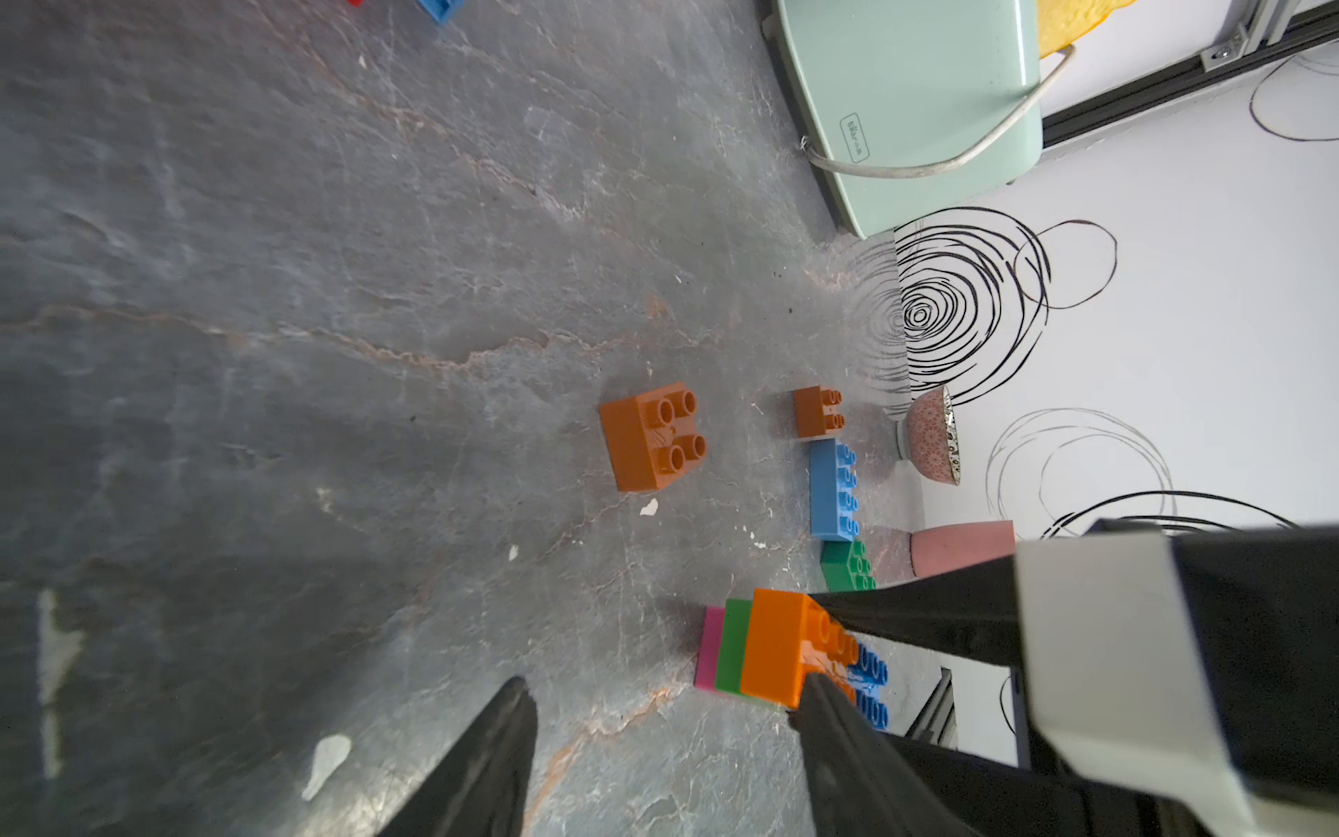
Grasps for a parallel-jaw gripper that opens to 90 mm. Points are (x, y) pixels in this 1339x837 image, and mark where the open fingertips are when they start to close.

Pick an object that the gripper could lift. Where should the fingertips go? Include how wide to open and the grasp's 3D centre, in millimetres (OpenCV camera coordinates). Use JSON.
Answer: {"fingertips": [[557, 377], [701, 472]], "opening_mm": 85, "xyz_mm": [-9, 3, 178]}

